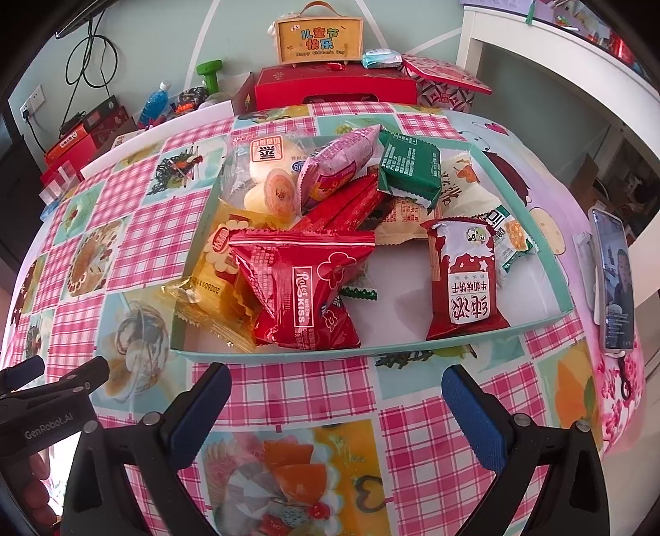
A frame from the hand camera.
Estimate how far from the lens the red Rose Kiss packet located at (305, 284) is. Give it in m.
That's 0.115 m.
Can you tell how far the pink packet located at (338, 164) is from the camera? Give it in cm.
Looks like 17.7 cm.
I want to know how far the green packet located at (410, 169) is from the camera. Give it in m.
I'd estimate 0.138 m.
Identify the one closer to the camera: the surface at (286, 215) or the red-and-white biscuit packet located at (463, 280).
The red-and-white biscuit packet located at (463, 280) is closest.
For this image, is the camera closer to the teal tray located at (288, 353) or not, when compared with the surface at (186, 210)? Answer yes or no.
Yes
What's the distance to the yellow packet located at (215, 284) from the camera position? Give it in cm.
13.7 cm from the camera.
